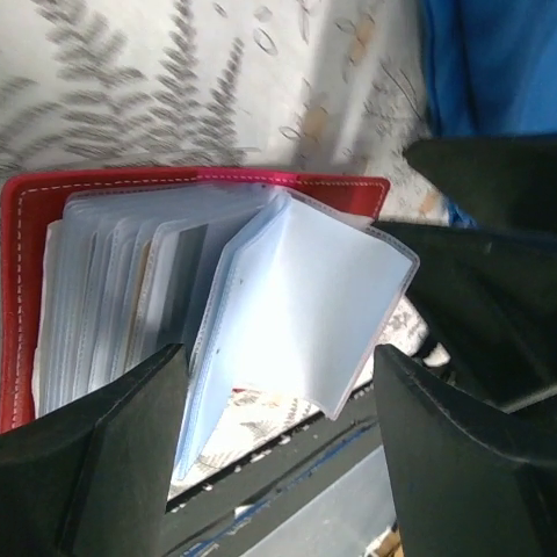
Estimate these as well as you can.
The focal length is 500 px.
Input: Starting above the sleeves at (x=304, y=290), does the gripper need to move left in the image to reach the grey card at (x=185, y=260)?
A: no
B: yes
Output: B
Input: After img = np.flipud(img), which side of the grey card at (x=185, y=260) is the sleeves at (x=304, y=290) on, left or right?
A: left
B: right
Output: B
